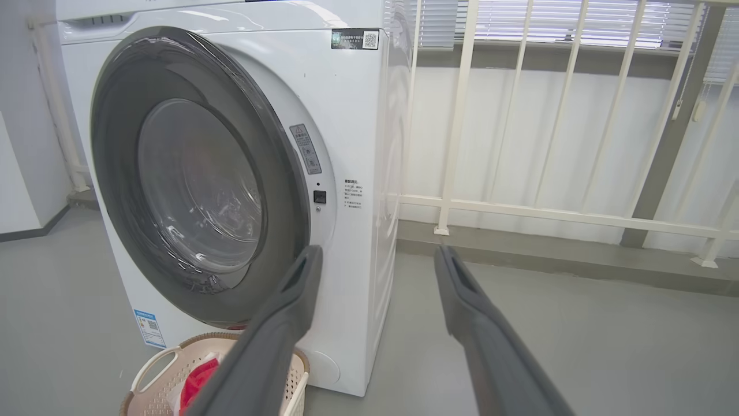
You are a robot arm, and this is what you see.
Tell me the distance from the viewpoint to the spot at <557, 211>. Answer in a sentence.
Answer: Measured from the camera, the spot at <557, 211> is 1.114 metres away.
Tell me the distance from the viewpoint to the spot at <264, 137>. Answer in a sentence.
Answer: Measured from the camera, the spot at <264, 137> is 0.385 metres away.
Tell me the distance from the viewpoint to the spot at <312, 193>. Answer in a sentence.
Answer: Measured from the camera, the spot at <312, 193> is 0.469 metres away.
Tell me the distance from the viewpoint to the spot at <422, 100>. Answer in a sentence.
Answer: Measured from the camera, the spot at <422, 100> is 1.122 metres away.
Tell me the distance from the viewpoint to the spot at <245, 54>. Answer in a sentence.
Answer: Measured from the camera, the spot at <245, 54> is 0.409 metres away.
Tell me the distance from the viewpoint to the spot at <488, 218>. Answer in a sentence.
Answer: Measured from the camera, the spot at <488, 218> is 1.270 metres away.
what is distance of the spot at <381, 151> to the camera
Answer in a sentence.
Answer: Seen from the camera, the spot at <381, 151> lies at a depth of 0.438 metres.
Straight-line distance, the spot at <264, 137> to the spot at <381, 151>? Answer in a sentence.
Answer: In the real scene, the spot at <264, 137> and the spot at <381, 151> are separated by 0.170 metres, point to point.
